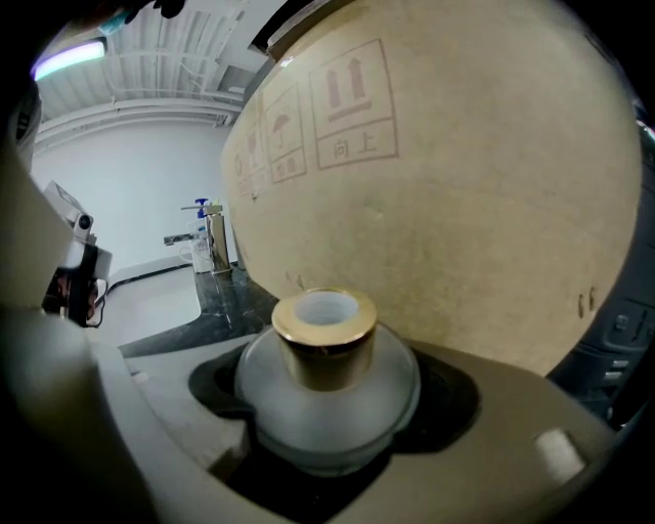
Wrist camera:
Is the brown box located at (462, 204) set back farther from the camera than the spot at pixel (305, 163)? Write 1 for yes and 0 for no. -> 0
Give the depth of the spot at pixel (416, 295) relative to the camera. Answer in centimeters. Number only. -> 8.0
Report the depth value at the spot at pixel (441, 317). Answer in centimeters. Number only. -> 7.4
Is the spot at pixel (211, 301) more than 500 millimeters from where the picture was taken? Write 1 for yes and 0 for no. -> 0
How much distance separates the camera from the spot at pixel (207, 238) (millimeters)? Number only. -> 324
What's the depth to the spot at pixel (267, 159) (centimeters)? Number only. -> 12.2
